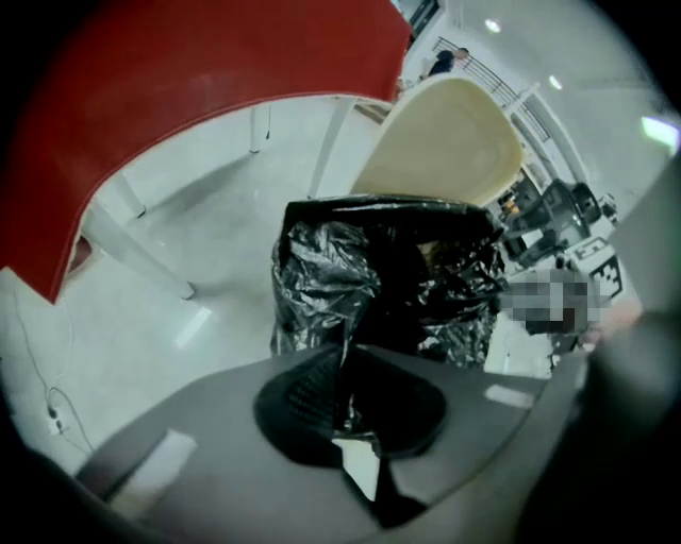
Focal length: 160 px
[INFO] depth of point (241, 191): 65.6 cm
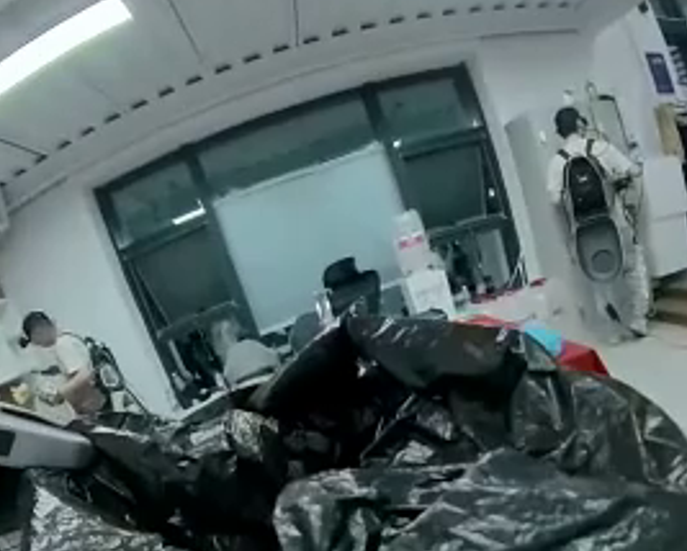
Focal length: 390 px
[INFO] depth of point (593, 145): 253.8 cm
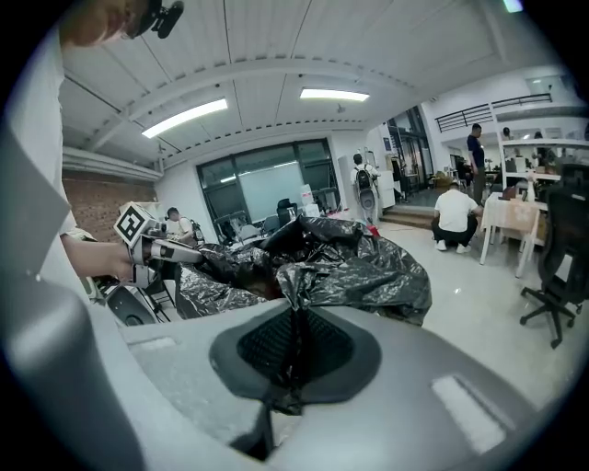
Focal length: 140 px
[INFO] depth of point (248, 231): 315.9 cm
